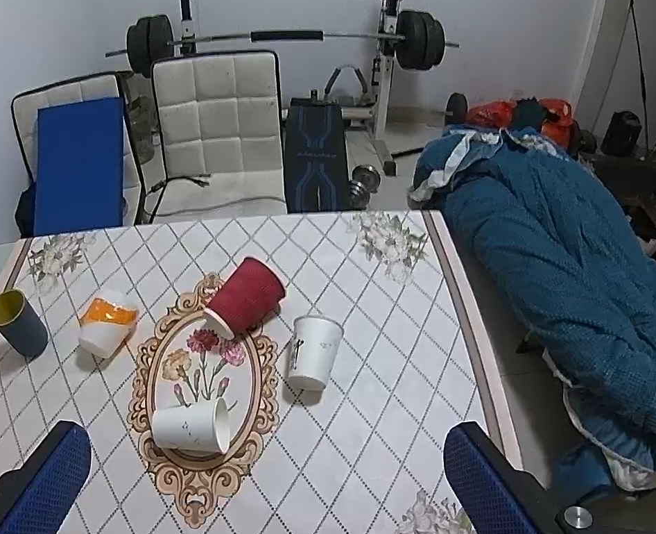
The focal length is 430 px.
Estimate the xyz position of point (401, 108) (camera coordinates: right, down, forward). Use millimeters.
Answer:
(501, -1029, 2643)

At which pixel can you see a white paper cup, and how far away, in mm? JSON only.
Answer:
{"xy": [315, 352], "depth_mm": 578}

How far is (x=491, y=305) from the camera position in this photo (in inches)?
67.53

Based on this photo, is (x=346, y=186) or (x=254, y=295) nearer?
(x=254, y=295)

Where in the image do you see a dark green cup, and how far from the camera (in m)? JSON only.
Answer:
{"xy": [19, 322], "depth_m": 0.521}

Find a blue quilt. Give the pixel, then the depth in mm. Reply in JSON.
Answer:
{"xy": [582, 303], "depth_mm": 1192}

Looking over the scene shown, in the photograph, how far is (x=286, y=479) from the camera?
508 mm

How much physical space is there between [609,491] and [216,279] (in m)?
1.22

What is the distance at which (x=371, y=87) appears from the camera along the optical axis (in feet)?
7.79

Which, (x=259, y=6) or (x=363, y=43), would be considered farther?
(x=363, y=43)

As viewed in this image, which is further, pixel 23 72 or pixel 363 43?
pixel 363 43

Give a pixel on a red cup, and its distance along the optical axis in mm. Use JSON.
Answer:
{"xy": [246, 294], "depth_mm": 623}

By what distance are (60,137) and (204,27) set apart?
1247 millimetres

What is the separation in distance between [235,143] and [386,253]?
83.1 centimetres

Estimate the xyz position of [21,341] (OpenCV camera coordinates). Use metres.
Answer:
(-0.481, 0.111, 0.545)

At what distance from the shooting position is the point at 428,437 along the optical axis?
56.4 centimetres

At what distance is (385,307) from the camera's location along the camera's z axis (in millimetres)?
716

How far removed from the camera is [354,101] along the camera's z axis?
2.48 metres

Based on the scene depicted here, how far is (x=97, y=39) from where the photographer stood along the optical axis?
1.76m

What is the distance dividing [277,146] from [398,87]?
1.43m

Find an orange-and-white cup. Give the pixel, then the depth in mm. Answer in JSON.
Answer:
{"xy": [107, 322], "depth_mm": 576}

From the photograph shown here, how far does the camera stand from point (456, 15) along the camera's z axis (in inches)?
84.16
